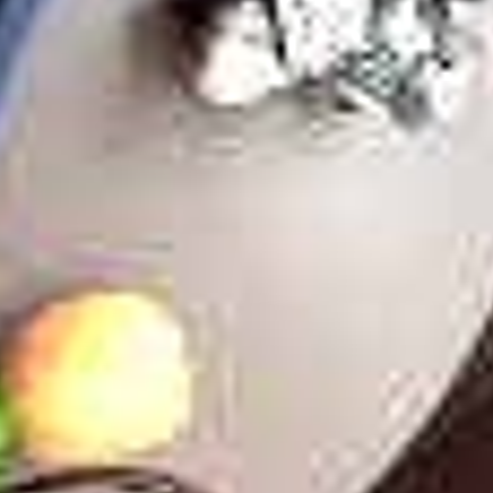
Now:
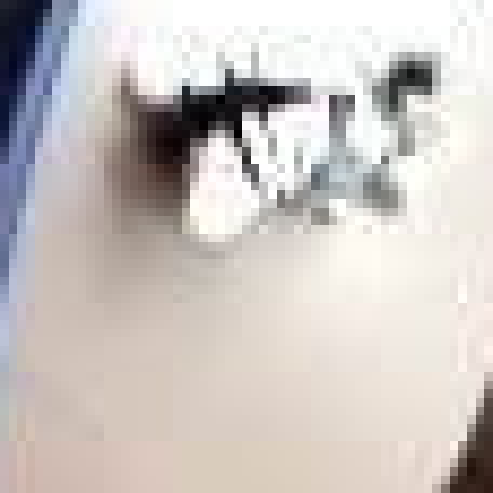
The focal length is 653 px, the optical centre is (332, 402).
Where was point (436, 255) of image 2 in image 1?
[454, 179]
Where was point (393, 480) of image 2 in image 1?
[367, 412]
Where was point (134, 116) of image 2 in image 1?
out of view
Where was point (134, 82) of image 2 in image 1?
out of view
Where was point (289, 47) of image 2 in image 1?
out of view
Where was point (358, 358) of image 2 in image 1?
[354, 278]
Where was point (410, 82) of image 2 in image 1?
out of view
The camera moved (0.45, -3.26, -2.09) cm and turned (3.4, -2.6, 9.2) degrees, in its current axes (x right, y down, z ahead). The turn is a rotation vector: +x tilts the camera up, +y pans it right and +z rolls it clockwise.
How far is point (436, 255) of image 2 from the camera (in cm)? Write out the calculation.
Same point in image 1: (454, 179)
Lens distortion: too large to triangulate
Depth by eye ≈ 51.4 cm
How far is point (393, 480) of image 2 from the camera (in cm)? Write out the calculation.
Same point in image 1: (367, 412)
Lens distortion: small
Without the rotation = (367, 412) rotated by (-3.4, 2.6, -9.2) degrees = (401, 443)
Shift in y = 443 - 480 = -37 px
Pixels from centre = 443 - 402 = 41 px
Depth = (focal length × move down - pixels from centre × move ahead) / shift = (653 × (-3.26) - 41 × (-2.09)) / (-37) = (-2128.78 - (-85.69)) / (-37) = -2043.09 / (-37) = 55.2 cm
